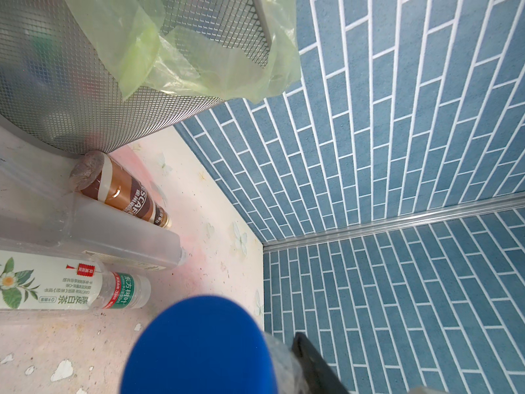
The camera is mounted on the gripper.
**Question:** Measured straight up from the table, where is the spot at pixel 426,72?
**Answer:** It's 51.5 centimeters up.

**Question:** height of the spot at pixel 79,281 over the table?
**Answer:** It's 6.0 centimeters up.

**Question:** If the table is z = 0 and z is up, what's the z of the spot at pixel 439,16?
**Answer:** It's 51.8 centimeters up.

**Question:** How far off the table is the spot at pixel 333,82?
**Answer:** It's 35.3 centimeters up.

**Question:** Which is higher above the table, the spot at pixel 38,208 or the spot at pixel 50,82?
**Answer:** The spot at pixel 50,82 is higher.

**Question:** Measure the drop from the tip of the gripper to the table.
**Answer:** The drop is 24.7 centimeters.

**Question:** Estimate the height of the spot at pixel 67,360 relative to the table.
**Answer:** Its height is 0.0 centimeters.

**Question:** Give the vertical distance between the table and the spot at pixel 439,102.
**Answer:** Its height is 54.7 centimeters.

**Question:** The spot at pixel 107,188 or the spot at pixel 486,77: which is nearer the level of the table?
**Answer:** The spot at pixel 107,188 is lower.

